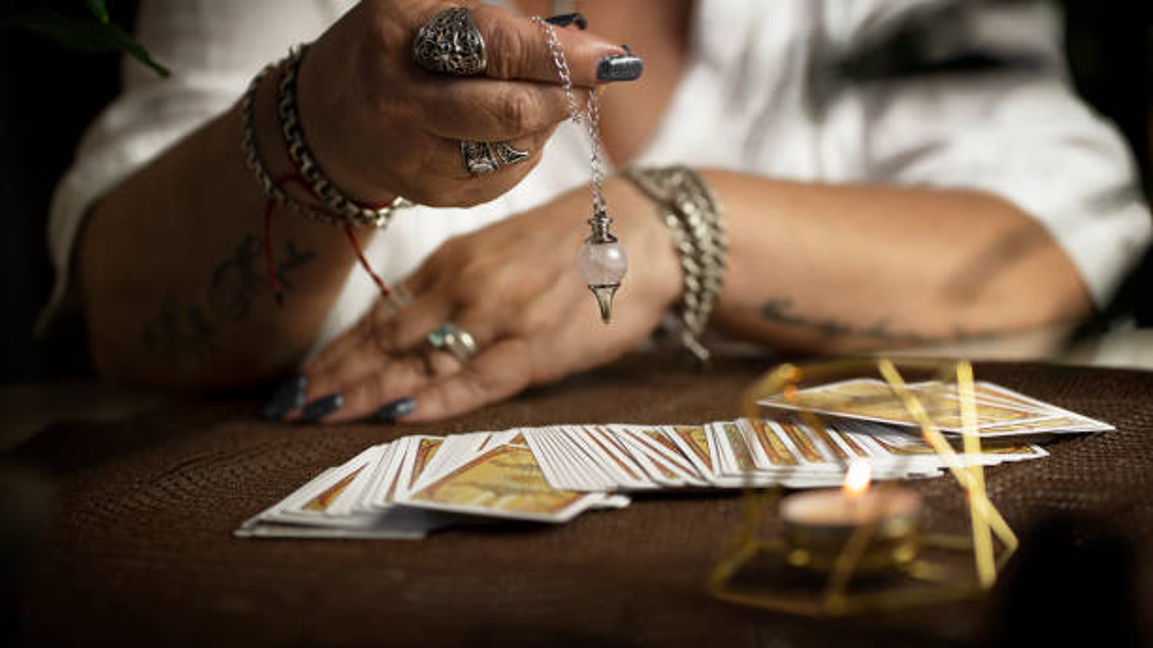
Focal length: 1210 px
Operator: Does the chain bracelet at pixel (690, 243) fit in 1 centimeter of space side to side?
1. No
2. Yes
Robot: 1
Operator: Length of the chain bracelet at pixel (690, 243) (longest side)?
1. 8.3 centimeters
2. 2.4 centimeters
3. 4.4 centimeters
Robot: 1
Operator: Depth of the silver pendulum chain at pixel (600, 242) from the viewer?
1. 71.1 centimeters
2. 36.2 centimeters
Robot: 2
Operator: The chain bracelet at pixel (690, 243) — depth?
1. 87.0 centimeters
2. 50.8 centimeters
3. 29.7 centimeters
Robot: 2
